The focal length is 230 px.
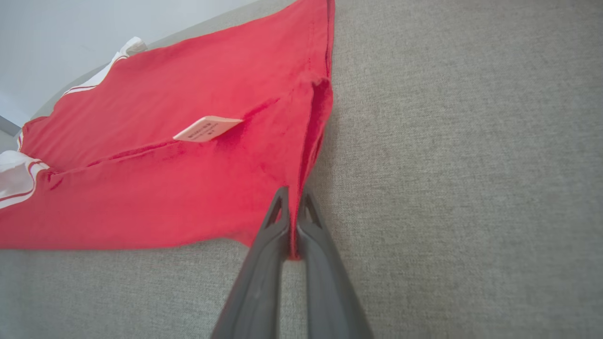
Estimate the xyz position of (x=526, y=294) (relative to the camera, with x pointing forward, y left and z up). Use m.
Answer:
(0.084, -0.085, -0.041)

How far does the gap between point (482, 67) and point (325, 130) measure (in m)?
0.10

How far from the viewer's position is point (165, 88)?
23.6 centimetres

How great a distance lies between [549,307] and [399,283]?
5.3 centimetres

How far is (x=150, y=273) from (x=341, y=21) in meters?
0.25

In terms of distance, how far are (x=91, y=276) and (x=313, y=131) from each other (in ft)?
0.62

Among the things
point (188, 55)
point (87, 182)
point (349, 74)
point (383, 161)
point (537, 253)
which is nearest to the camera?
point (537, 253)

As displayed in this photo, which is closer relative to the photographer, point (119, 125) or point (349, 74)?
point (349, 74)

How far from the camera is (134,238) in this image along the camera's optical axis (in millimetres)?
161

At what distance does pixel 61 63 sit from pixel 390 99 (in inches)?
38.17

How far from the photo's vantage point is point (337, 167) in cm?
13.2

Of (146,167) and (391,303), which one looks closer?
(391,303)

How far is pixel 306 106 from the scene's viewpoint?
0.14m

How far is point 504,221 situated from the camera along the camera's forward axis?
96 mm

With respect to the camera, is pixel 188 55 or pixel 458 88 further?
pixel 188 55

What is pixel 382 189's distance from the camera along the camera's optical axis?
0.391 ft

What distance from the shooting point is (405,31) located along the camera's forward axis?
0.552ft

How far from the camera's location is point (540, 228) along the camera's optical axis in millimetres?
91

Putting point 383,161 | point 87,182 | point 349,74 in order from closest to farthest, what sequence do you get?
point 383,161
point 349,74
point 87,182

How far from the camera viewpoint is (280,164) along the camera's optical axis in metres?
0.14

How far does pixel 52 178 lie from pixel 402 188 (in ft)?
1.03

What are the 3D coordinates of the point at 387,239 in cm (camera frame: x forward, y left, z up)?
(10.9, -4.0, -2.5)

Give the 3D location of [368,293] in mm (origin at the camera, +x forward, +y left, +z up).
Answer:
(101, -29, -47)
